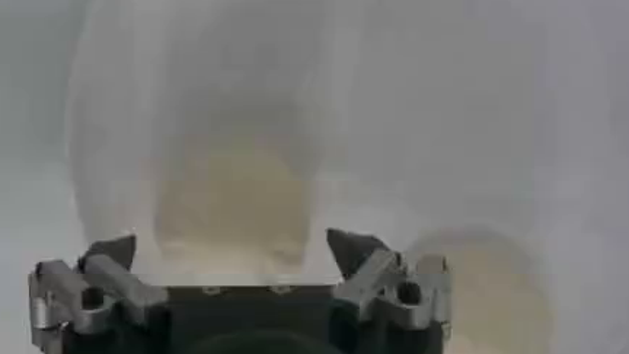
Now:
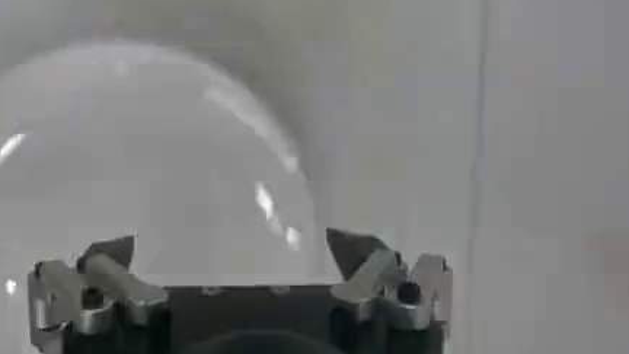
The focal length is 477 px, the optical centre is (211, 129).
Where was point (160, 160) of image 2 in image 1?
[443, 9]
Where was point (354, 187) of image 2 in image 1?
out of view
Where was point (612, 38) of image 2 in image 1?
out of view
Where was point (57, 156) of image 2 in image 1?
[280, 10]
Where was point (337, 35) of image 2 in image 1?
out of view
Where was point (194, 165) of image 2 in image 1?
[500, 14]
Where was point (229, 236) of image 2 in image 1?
[553, 131]
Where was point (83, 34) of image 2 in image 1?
out of view
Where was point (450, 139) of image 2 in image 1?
out of view
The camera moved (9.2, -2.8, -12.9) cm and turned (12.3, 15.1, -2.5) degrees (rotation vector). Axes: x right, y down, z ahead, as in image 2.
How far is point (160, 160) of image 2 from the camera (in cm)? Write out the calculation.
Same point in image 1: (443, 9)
Lens distortion: small
Without the rotation = (443, 9) rotated by (-12.3, -15.1, 2.5) degrees = (300, 126)
Parallax in x = 300 − 160 = 140 px
Pixels from centre = 300 − 211 = 89 px
Depth = (focal length × move right − pixels from centre × move ahead) ÷ parallax = (477 × 9.2 − 89 × (-12.9)) ÷ 140 = (4388.4 − (-1148.1)) ÷ 140 = 5536.5 ÷ 140 = 39.5 cm
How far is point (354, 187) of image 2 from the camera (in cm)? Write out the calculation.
Same point in image 1: out of view, so can't triangulate
Depth ≈ 43.9 cm
